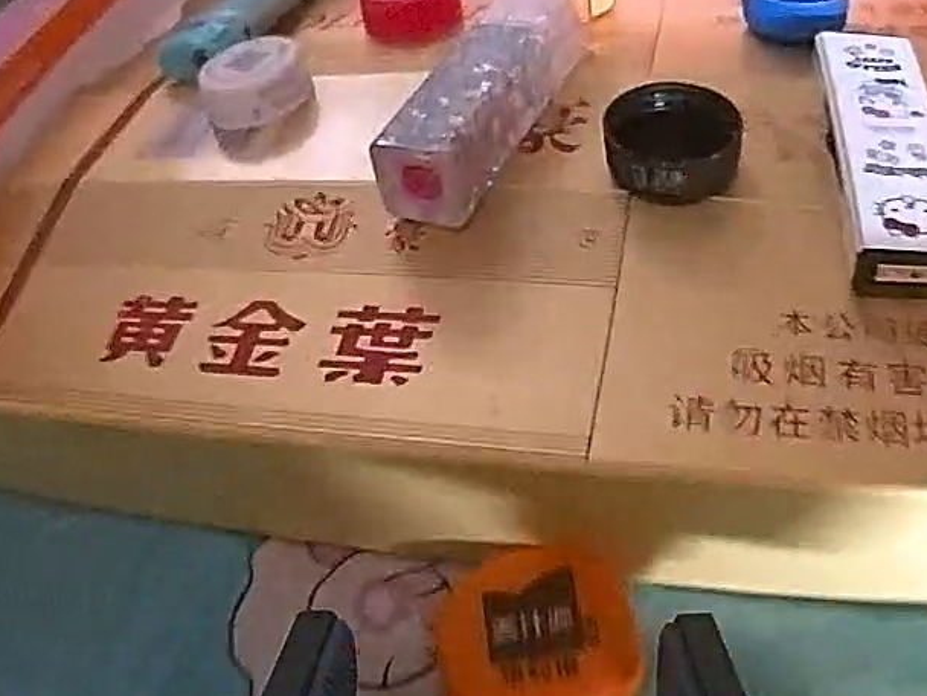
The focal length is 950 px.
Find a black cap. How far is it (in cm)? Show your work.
Position in the image: (674, 139)
Endpoints: (603, 143), (743, 143)
Size in pixels = 743 − 603 = 140 px
True size ≈ 3.0 cm
Distance = focal length × true size / size in pixels = 950 × 3.0 / 140 = 20.4 cm
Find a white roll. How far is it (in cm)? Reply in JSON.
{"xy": [258, 86], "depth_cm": 22.7}
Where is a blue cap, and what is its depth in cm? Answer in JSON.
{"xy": [795, 3], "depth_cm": 22.4}
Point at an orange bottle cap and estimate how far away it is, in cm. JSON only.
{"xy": [534, 647], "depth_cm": 13.0}
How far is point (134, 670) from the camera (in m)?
0.147
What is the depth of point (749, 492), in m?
0.121
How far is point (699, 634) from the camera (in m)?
0.111
